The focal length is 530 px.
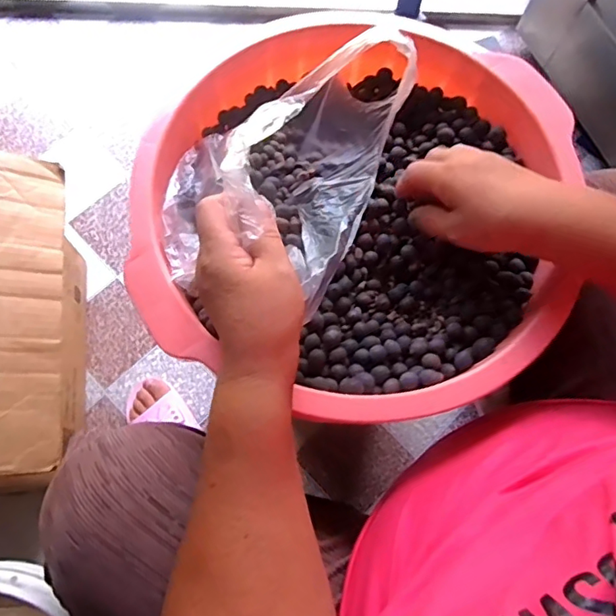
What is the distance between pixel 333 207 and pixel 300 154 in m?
0.087

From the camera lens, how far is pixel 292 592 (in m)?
0.290

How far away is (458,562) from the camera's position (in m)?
0.262

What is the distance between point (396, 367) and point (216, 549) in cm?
20.0

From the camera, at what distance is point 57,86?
102.8 centimetres

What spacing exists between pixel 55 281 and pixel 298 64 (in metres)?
0.353

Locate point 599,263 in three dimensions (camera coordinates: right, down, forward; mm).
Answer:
(191, -29, 351)

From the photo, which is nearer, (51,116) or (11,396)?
(11,396)

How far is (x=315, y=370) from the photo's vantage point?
0.415 metres

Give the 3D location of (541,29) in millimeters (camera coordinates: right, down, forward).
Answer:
(444, -527, 1031)

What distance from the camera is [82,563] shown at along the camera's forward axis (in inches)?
12.91

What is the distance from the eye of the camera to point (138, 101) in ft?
3.332

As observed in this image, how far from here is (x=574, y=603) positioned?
0.643 feet

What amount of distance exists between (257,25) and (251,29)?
0.018m

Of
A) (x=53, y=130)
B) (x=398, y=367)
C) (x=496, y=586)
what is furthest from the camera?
(x=53, y=130)

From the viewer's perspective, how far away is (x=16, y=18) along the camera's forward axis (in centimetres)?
105.6

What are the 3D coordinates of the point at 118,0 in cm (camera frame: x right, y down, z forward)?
(-37.2, -60.4, 104.7)

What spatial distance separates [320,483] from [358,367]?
0.433 meters

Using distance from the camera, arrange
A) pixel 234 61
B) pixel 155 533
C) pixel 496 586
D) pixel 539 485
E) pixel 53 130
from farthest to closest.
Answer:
pixel 53 130, pixel 234 61, pixel 155 533, pixel 539 485, pixel 496 586

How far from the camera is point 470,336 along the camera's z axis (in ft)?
1.401

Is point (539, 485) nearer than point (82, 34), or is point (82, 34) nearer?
point (539, 485)

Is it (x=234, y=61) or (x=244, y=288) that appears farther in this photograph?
(x=234, y=61)

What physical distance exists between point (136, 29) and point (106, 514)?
3.318 feet
